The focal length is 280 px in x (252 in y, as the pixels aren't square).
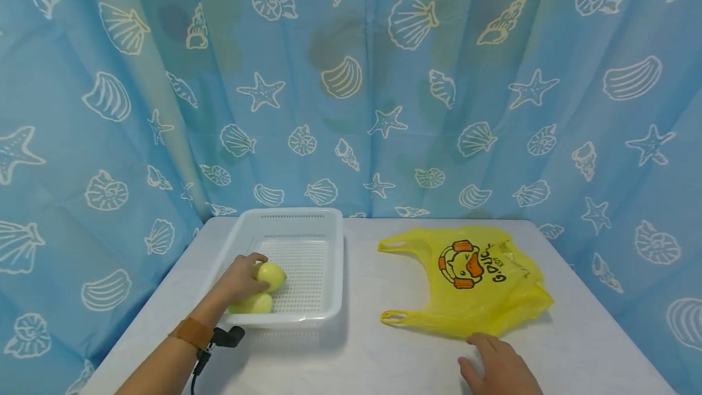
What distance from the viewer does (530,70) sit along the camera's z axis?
24.47 inches

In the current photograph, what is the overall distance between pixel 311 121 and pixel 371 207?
13.06 inches

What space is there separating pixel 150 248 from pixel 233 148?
1.057ft

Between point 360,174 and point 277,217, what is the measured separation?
0.854 ft

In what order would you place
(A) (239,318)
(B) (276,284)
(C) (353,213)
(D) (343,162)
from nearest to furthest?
(A) (239,318), (B) (276,284), (D) (343,162), (C) (353,213)

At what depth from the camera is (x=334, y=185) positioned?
0.806m

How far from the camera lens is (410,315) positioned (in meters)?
0.568

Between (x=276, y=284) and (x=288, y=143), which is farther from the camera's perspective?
(x=288, y=143)

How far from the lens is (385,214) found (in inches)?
34.45

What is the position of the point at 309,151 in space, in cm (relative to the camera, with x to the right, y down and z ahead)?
(-11.1, -13.5, 74.3)

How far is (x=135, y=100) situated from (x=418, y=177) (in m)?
0.684

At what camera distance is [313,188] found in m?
0.816

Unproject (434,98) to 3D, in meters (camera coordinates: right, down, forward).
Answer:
(0.189, -0.249, 0.648)

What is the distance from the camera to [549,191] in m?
0.814

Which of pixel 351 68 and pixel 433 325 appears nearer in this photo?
pixel 433 325

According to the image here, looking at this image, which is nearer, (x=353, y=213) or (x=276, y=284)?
(x=276, y=284)

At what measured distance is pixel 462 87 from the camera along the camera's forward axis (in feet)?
2.088

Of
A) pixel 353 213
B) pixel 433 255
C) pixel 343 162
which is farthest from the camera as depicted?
pixel 353 213

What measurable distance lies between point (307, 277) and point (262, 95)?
1.569ft

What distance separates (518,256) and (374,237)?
1.166 feet

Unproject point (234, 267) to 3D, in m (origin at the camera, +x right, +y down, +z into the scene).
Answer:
(-0.223, 0.148, 0.532)

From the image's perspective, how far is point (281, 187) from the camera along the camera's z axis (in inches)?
31.97

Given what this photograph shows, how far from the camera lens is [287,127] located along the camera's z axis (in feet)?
2.307
